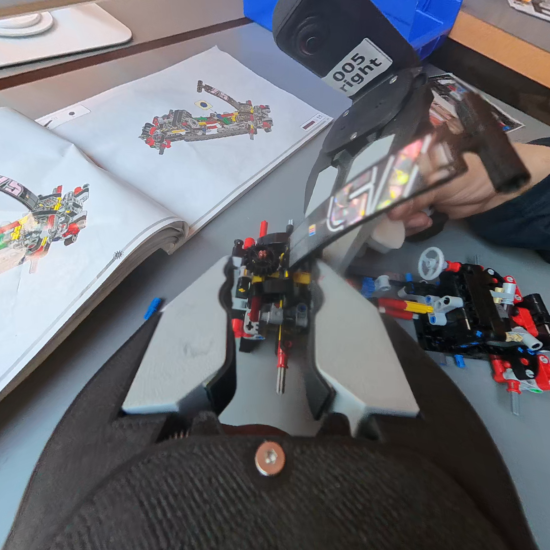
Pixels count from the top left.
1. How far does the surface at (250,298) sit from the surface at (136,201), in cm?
11.3 cm
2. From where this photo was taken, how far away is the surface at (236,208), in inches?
9.1 in
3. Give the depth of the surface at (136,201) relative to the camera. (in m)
0.180 m
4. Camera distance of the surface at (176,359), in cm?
7.4 cm
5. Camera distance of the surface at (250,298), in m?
0.147 m
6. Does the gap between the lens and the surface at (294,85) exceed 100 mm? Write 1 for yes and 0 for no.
1
